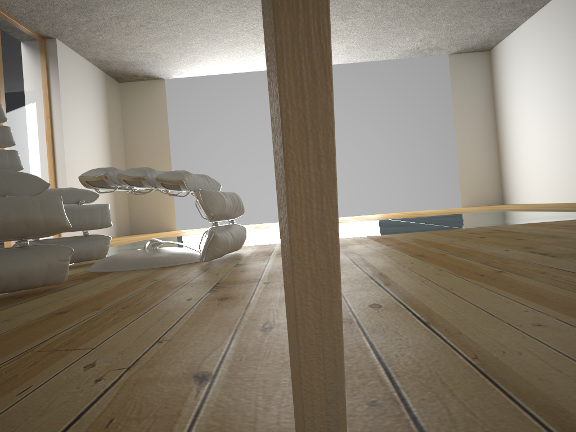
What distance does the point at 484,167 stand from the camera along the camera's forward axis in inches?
312

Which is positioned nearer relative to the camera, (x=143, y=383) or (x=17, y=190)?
(x=143, y=383)

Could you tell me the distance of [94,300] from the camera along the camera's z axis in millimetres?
1280

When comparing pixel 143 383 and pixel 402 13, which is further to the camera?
pixel 402 13

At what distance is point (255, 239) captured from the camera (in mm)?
3488

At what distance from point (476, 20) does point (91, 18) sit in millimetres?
4735

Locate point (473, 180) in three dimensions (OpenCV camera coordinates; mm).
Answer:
(2948, -329, 7907)

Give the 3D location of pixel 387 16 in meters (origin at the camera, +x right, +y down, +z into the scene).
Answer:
(1.21, -2.26, 6.10)

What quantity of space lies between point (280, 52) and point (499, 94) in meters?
8.25

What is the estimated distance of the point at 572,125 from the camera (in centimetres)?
577

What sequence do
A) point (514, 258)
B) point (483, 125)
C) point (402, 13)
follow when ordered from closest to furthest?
1. point (514, 258)
2. point (402, 13)
3. point (483, 125)

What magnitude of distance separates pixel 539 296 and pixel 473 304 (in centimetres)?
13

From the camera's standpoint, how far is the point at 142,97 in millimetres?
8032

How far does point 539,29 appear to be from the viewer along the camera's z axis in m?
6.34

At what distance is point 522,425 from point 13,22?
20.2ft

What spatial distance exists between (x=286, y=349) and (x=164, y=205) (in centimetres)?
757

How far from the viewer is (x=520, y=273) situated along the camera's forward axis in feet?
3.85

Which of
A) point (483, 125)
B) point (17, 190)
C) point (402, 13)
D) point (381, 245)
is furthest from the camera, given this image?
point (483, 125)

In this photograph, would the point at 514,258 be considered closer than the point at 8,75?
Yes

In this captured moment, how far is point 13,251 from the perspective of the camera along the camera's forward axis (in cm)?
148

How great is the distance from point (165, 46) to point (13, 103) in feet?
6.85

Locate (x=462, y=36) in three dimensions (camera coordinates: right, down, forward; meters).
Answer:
(2.47, -2.34, 7.09)

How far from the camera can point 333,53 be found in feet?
24.2
